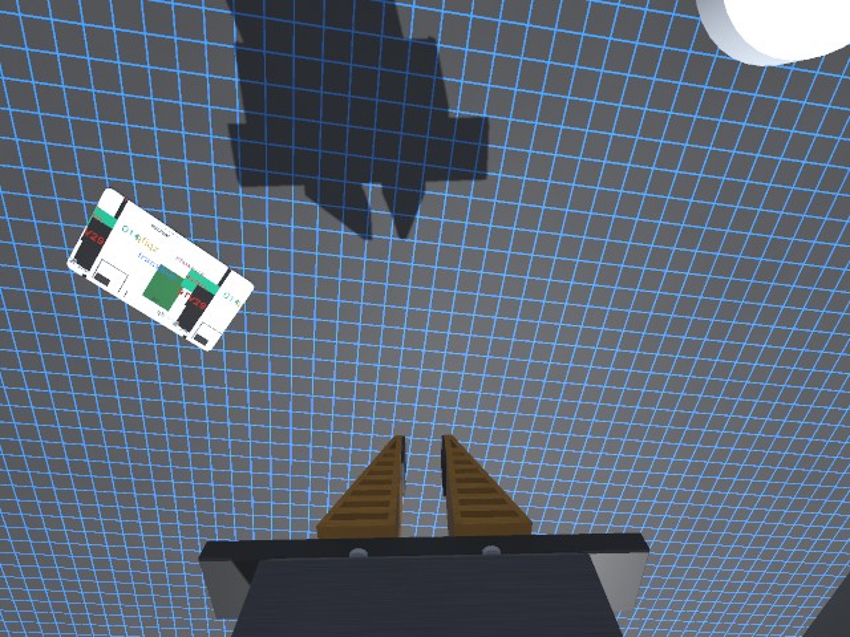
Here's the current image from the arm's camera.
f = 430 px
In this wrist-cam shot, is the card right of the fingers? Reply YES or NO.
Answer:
NO
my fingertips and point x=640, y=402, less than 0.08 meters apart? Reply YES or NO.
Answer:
NO
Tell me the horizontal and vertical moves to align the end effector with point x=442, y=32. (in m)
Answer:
0.010 meters right and 0.155 meters up
